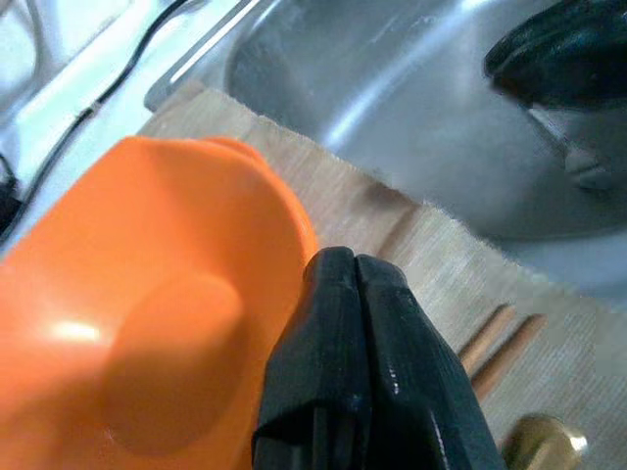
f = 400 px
From the viewpoint of this shot, is the surface at 179,365 under 470 mm away? (yes/no) -> yes
depth from camera for the surface at 213,254
Give it in mm. Just the number. -> 211
Compare the depth of the surface at 365,92 and the surface at 72,130. Which is farther? -> surface at 365,92
When you look at this picture and think about how far things are from the camera, which would you say is nearer, the surface at 59,86 or the surface at 253,125? -> surface at 253,125
